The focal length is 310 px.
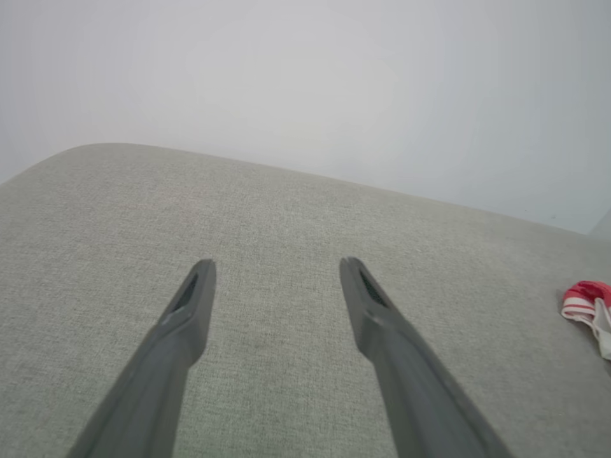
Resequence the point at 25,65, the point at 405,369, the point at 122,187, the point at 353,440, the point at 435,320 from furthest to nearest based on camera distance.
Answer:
the point at 25,65
the point at 122,187
the point at 435,320
the point at 353,440
the point at 405,369

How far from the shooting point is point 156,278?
0.754 feet

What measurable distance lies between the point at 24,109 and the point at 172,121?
0.29m

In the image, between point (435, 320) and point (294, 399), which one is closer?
point (294, 399)

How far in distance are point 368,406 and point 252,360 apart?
7.4cm

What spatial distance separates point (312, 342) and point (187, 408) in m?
0.09

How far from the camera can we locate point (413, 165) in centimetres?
65.7

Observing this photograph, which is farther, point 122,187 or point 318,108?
point 318,108

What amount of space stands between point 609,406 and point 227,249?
30.7 centimetres

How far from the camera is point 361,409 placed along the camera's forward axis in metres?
0.19

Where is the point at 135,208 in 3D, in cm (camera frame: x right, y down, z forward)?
(-17.4, -2.1, 30.2)

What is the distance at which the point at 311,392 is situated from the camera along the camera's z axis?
0.619 ft

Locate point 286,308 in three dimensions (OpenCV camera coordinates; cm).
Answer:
(-1.4, 5.9, 23.1)

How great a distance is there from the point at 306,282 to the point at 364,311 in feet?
0.58

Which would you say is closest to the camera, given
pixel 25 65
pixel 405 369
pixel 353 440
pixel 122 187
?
pixel 405 369

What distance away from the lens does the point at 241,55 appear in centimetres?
53.6

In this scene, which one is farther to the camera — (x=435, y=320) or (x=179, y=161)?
(x=179, y=161)

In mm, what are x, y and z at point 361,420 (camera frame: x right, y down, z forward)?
(32, 111, 183)

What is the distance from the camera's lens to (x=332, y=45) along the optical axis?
0.53 meters

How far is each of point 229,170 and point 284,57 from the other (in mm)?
267

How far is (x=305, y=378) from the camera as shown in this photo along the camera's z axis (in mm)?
194

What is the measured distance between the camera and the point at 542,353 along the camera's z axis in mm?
249

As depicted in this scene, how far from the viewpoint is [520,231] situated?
423mm
